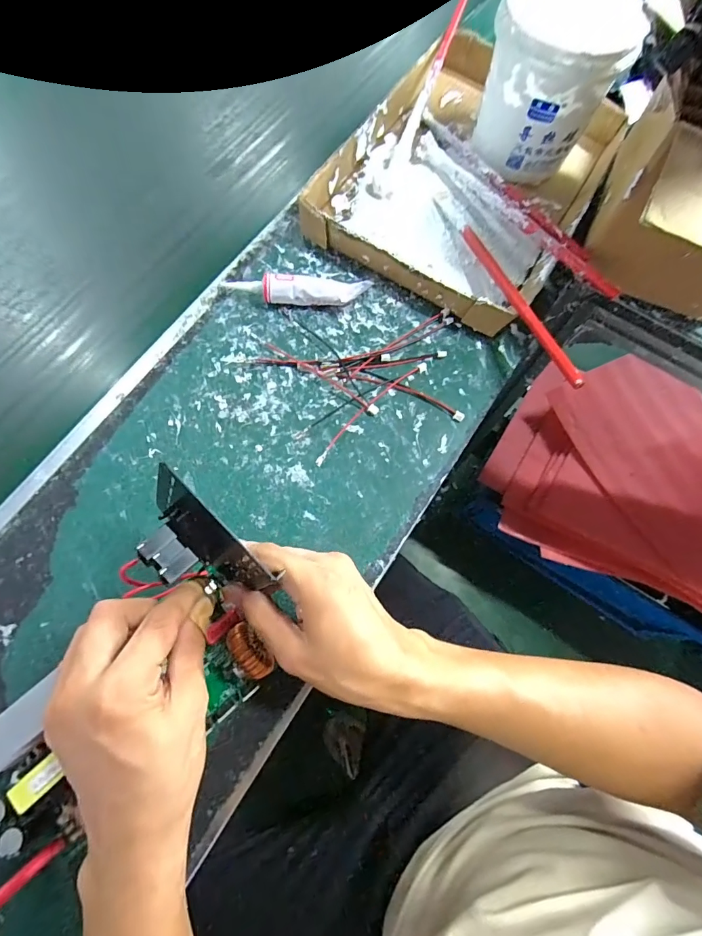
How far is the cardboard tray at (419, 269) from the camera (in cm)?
44.3
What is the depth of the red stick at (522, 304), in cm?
36.9
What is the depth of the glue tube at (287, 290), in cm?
38.8
